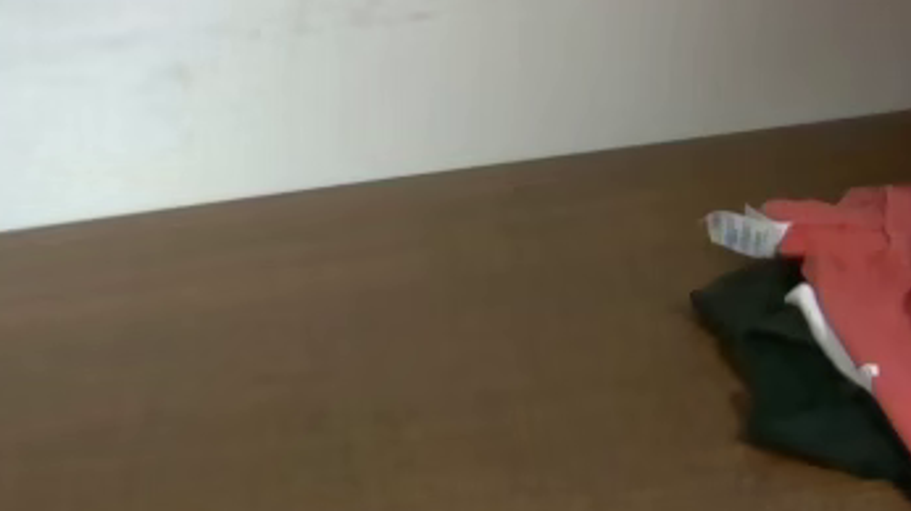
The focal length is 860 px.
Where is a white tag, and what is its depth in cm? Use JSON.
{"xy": [751, 233], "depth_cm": 44.9}
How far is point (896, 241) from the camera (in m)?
0.411
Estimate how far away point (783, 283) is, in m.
0.421
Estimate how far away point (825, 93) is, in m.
0.613
